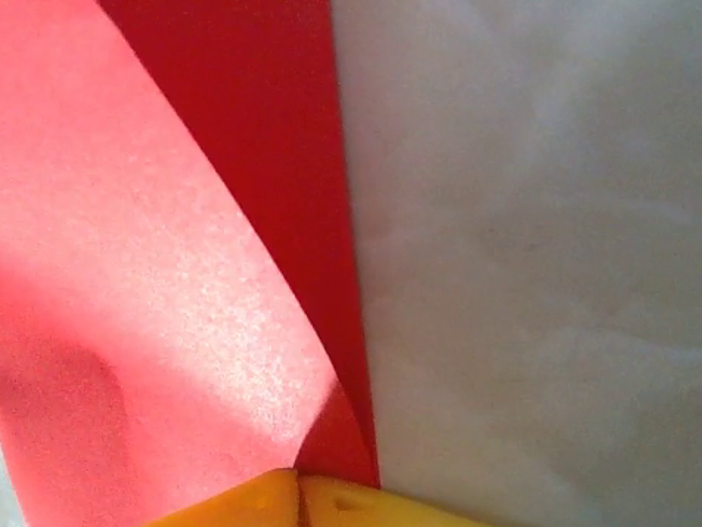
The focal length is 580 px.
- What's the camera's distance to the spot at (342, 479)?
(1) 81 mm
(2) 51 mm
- (1) 81 mm
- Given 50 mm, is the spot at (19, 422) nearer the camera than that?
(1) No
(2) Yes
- (1) No
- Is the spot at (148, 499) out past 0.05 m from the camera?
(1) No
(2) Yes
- (2) Yes
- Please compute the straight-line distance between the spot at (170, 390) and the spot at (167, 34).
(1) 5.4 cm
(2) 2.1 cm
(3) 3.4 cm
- (1) 5.4 cm
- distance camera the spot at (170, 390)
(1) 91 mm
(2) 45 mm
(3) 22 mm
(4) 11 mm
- (1) 91 mm
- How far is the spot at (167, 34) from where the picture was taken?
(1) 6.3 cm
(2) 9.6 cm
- (1) 6.3 cm
